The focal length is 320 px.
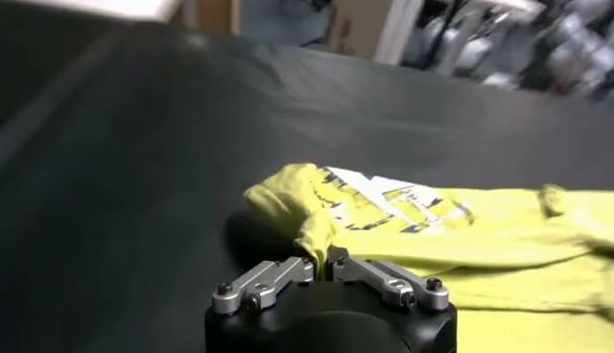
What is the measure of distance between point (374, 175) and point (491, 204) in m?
0.13

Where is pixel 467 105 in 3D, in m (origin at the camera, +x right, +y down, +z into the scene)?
(0.250, -0.114, 0.492)

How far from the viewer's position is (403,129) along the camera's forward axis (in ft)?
1.49

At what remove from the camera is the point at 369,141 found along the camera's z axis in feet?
1.43

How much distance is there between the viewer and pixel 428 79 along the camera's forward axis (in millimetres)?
553

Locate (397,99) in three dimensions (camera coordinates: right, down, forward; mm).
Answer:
(144, -127, 508)

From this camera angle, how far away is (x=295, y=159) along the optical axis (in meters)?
0.41

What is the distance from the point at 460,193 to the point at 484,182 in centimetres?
7.4

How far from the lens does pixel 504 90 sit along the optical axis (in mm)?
524

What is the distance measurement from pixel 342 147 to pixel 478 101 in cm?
25.0

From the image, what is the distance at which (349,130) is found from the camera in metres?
0.46

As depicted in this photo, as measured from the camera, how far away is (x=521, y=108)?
48.5 cm

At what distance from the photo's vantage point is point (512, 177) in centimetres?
38.2

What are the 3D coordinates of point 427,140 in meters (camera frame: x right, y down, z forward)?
(0.164, -0.051, 0.434)

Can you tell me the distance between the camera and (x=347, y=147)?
428 mm

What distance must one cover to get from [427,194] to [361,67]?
0.34m
